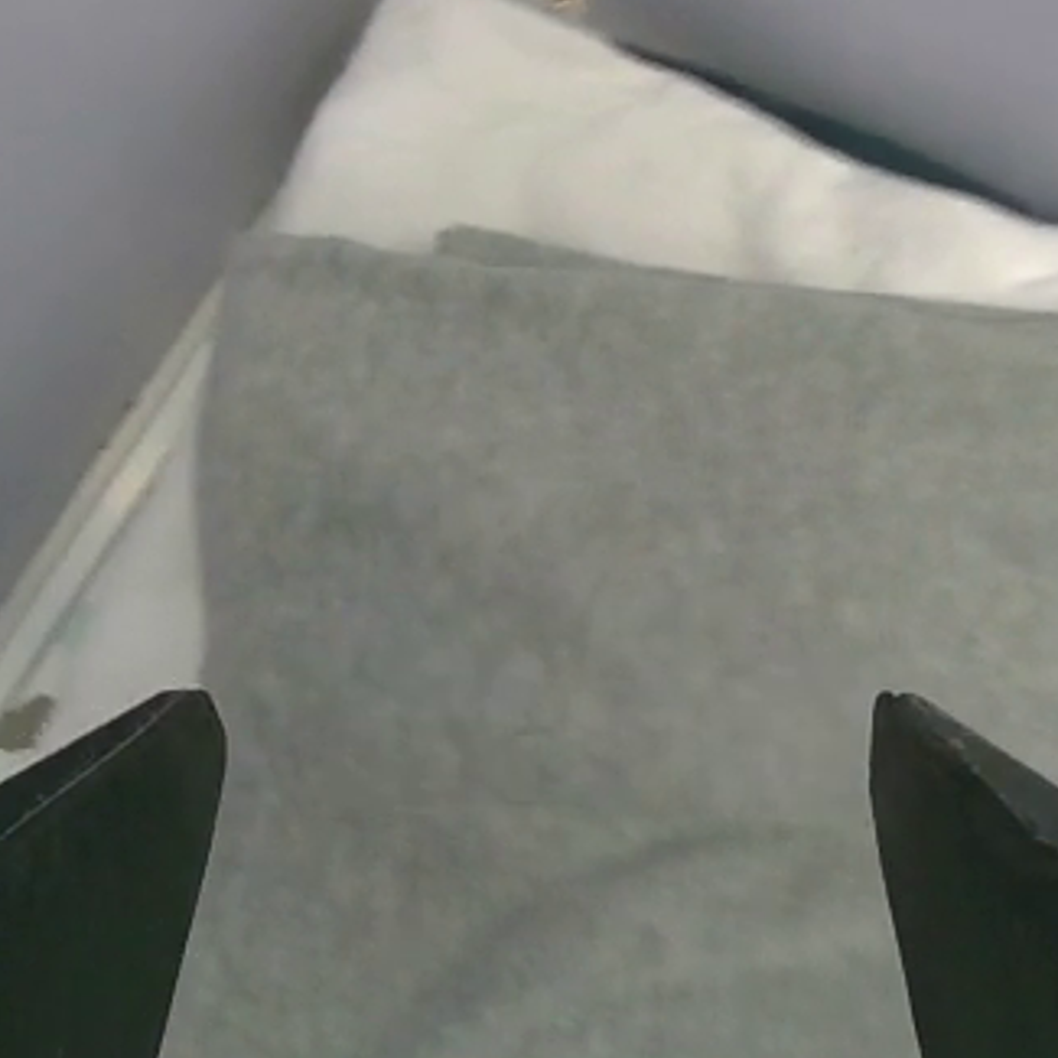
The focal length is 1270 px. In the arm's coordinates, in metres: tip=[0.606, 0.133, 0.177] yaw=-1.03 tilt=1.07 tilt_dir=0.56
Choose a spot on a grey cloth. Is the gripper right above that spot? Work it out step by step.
Grey cloth: at (577, 551)
Spot straight below the gripper: (583, 763)
Offset right in the image ≈ -0.002 m
Offset up in the image ≈ 0.048 m
Image right, in the arm's axes = (cos(yaw), sin(yaw)) = (cos(-1.03), sin(-1.03)) = (0.515, -0.857)
Image up, in the arm's axes = (-sin(yaw), cos(yaw)) = (0.857, 0.515)
Move = offset right · image right + offset up · image up = -0.002 · (0.515, -0.857) + 0.048 · (0.857, 0.515) = (0.040, 0.026) m
New position = tip + move = (0.606, 0.133) + (0.040, 0.026) = (0.646, 0.159) m
Length of the move = √(0.040² + 0.026²) = 0.048 m
Lined up (within 0.02 m)? 0.048 ≥ 0.02, so no
